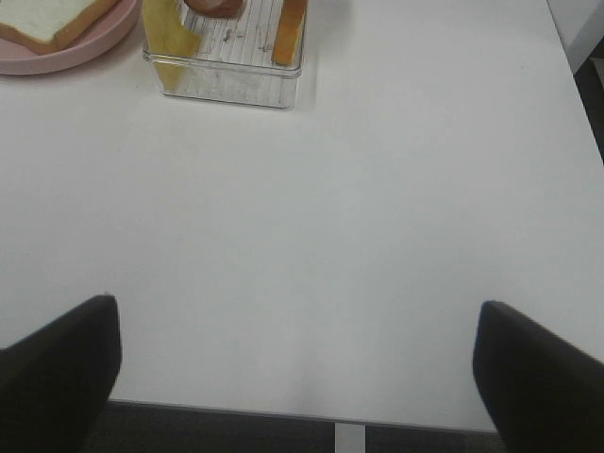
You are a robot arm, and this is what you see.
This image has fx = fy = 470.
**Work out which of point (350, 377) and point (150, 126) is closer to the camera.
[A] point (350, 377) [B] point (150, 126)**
[A]

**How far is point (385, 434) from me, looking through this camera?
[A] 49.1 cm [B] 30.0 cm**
[B]

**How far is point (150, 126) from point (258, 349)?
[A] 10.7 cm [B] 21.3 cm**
[B]

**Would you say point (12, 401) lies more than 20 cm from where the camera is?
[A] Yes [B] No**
[B]

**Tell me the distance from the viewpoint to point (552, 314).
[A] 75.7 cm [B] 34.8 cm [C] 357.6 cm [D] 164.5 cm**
[B]

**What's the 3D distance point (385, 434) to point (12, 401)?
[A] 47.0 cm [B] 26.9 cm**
[B]

